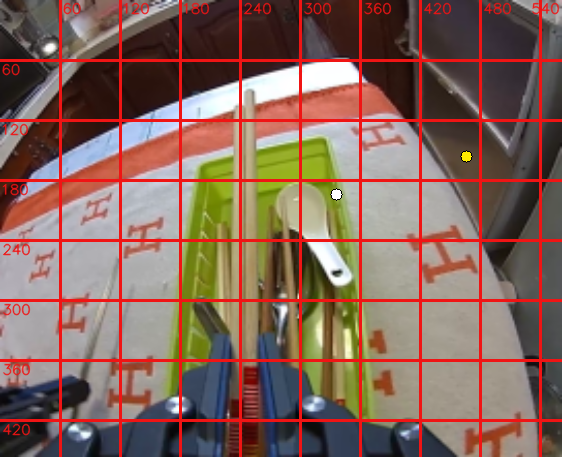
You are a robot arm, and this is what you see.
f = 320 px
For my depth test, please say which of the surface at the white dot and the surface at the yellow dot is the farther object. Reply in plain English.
That would be the surface at the yellow dot.
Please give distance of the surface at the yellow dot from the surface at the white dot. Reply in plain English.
My estimate is 77.6 cm.
